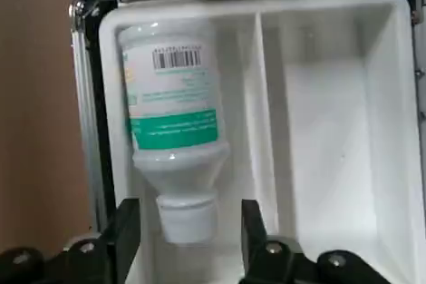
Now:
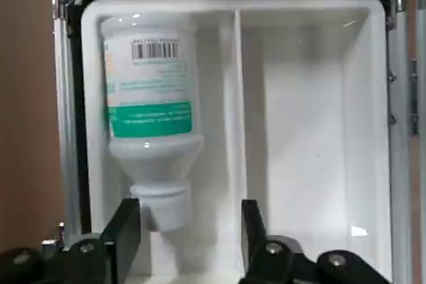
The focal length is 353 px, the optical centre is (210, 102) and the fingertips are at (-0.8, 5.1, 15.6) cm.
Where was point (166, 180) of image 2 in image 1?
[193, 191]
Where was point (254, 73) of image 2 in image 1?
[275, 76]
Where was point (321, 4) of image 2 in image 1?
[343, 1]
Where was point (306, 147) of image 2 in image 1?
[332, 148]
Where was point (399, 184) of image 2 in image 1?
out of view
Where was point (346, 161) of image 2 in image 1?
[374, 160]
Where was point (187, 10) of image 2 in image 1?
[206, 16]
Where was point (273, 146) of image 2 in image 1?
[297, 149]
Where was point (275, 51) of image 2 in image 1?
[296, 51]
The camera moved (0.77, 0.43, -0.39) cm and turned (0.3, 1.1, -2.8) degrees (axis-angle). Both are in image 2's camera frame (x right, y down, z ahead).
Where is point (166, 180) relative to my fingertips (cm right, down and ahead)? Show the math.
In image 1: (193, 191)
Lens distortion: small
Corrected for the turn = (193, 191) rotated by (-0.3, -1.1, 2.8) degrees = (182, 192)
Parallax in x = 182 − 166 = 16 px
Pixels from centre = 182 − 210 = -28 px
Depth = (focal length × move right − pixels from centre × move ahead) ÷ parallax = (353 × 0.77 − (-28) × (-0.39)) ÷ 16 = (271.81 − 10.92) ÷ 16 = 260.89 ÷ 16 = 16.3 cm
Right of the camera = (x − centre x) × depth ÷ focal length = (166 − 210) × 16.3 ÷ 353 = -2.0 cm
Down from the camera = (y − centre y) × depth ÷ focal length = (180 − 102) × 16.3 ÷ 353 = 3.6 cm
Offset = (right, down, depth) − fingertips = (-2.0, 3.6, 16.3) − (-0.8, 5.1, 15.6) = (-1.2, -1.5, 0.7) cm
Between the fingers? maybe
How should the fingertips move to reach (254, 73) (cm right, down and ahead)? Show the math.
In image 1: (275, 76)
Lens distortion: small
Corrected for the turn = (275, 76) rotated by (-0.3, -1.1, 2.8) degrees = (269, 81)
Parallax in x = 269 − 254 = 15 px
Pixels from centre = 269 − 210 = 59 px
Depth = (focal length × move right − pixels from centre × move ahead) ÷ parallax = (353 × 0.77 − 59 × (-0.39)) ÷ 15 = (271.81 − (-23.01)) ÷ 15 = 294.82 ÷ 15 = 19.7 cm
Right of the camera = (x − centre x) × depth ÷ focal length = (254 − 210) × 19.7 ÷ 353 = 2.5 cm
Down from the camera = (y − centre y) × depth ÷ focal length = (73 − 102) × 19.7 ÷ 353 = -1.6 cm
Offset = (right, down, depth) − fingertips = (2.5, -1.6, 19.7) − (-0.8, 5.1, 15.6) = (3.3, -6.7, 4.1) cm
Between the fingers? no
